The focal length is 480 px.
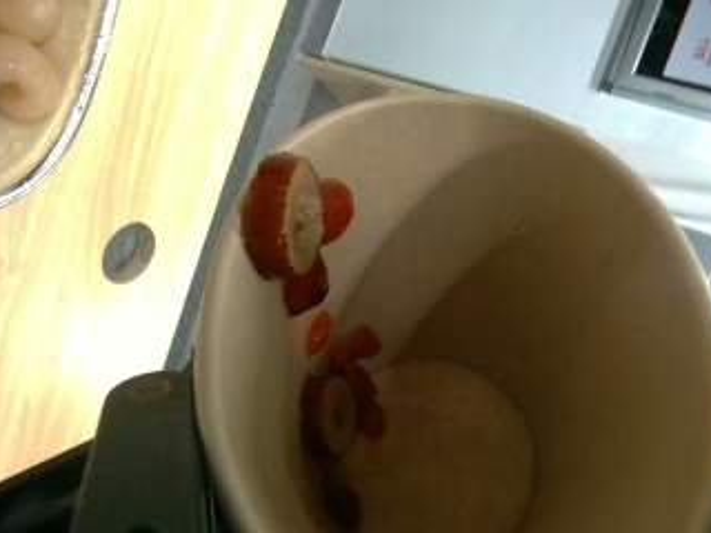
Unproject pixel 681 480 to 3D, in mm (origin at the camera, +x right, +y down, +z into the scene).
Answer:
(44, 29, 61)

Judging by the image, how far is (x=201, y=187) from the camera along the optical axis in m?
0.428

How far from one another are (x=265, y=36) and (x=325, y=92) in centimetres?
143.7

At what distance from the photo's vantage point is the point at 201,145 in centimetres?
40.8

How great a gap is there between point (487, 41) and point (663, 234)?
1.498 meters

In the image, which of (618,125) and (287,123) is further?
(287,123)

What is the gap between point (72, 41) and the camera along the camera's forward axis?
15.2 centimetres

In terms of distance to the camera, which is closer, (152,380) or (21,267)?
(152,380)

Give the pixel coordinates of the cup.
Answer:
[543,276]

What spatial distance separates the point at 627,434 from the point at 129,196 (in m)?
0.358

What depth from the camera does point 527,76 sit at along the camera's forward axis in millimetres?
1350

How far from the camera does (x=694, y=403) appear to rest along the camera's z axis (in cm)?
6.5

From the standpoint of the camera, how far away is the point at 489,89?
1.388 meters

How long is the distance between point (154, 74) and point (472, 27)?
1.292 m

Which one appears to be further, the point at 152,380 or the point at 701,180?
the point at 701,180

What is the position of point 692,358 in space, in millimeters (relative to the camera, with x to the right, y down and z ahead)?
(50, 14, 68)

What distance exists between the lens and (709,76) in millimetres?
1186

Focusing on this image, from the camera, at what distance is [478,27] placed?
4.546 ft
